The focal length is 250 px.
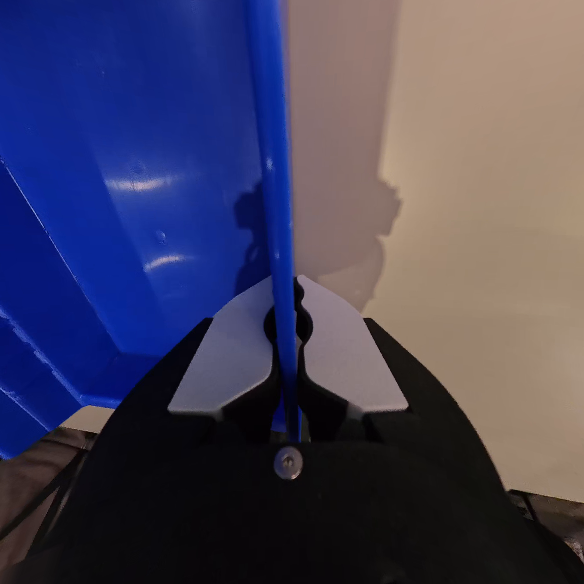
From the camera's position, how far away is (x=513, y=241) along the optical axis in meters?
0.142

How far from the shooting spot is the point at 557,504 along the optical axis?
1671mm

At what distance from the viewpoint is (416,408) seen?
65 mm

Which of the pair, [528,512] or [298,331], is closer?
[298,331]

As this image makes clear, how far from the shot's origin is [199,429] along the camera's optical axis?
0.198ft

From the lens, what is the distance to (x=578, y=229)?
0.133 metres

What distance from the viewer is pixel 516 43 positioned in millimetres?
99

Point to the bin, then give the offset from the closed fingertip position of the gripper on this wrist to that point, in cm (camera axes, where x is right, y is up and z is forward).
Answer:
(271, 158), offset (-0.3, 2.3, -9.2)

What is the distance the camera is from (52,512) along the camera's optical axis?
38.7cm

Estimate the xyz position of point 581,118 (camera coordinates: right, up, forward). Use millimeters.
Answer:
(129, 77, 109)

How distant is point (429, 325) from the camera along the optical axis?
18.3 cm

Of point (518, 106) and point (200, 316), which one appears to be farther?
point (200, 316)

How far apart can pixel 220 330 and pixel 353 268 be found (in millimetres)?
106

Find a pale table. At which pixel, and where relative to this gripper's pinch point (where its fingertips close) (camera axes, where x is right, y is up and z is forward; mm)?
(474,284), offset (121, -1, 15)

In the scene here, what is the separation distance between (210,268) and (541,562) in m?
0.183

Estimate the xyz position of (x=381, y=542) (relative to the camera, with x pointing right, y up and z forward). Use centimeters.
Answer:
(1.5, -4.1, 4.0)

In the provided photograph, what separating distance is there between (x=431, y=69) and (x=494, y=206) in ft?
0.248

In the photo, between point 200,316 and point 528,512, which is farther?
point 528,512

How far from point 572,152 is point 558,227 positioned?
3.8 centimetres
